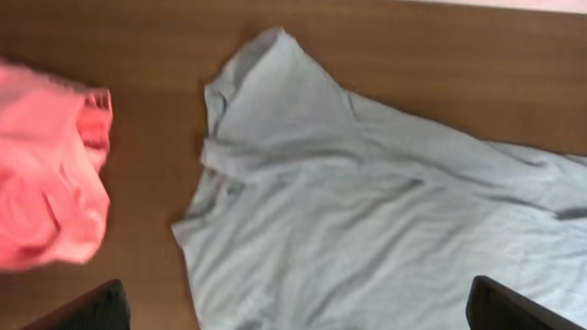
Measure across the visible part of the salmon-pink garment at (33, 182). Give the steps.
Actual size ≈ 21.5 cm
Endpoints: (33, 71), (33, 265)
Apparent size = 265 − 71 = 194 px
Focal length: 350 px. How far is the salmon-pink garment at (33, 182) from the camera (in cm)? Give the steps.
Distance = focal length × actual size / apparent size = 350 × 21.5 / 194 = 38.8 cm
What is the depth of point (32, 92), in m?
0.377
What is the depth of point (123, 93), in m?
0.442
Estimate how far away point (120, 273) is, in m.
0.415
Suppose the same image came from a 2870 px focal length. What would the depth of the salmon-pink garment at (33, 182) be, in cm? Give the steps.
Distance = focal length × actual size / apparent size = 2870 × 21.5 / 194 = 318.1 cm
